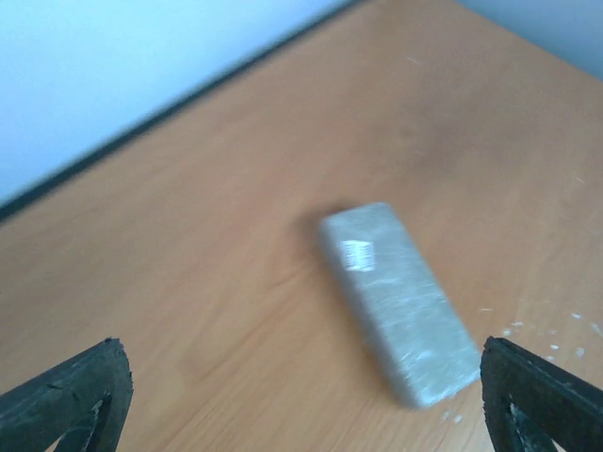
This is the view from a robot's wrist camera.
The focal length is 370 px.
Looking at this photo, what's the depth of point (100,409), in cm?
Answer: 8.2cm.
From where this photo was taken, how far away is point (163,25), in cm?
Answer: 35.0cm.
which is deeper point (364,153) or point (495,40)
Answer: Point (495,40).
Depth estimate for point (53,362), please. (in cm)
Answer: 25.7cm.
